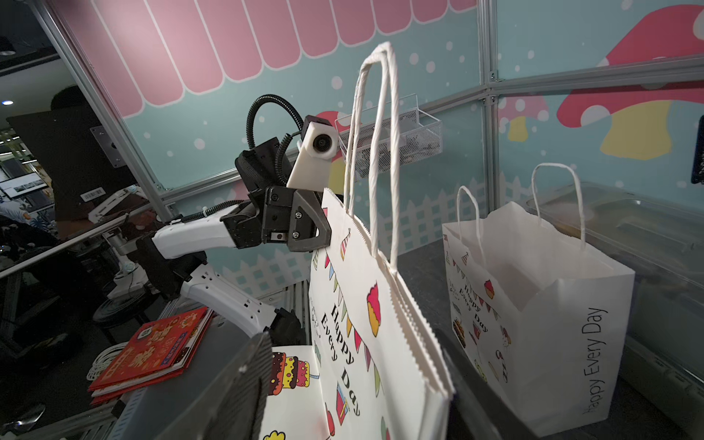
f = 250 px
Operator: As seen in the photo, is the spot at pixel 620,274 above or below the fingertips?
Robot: Above.
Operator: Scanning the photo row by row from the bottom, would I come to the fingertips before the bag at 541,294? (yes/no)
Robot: Yes.
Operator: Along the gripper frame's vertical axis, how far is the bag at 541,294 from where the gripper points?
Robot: Down 12.1 cm.
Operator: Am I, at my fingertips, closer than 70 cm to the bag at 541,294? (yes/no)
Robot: Yes.
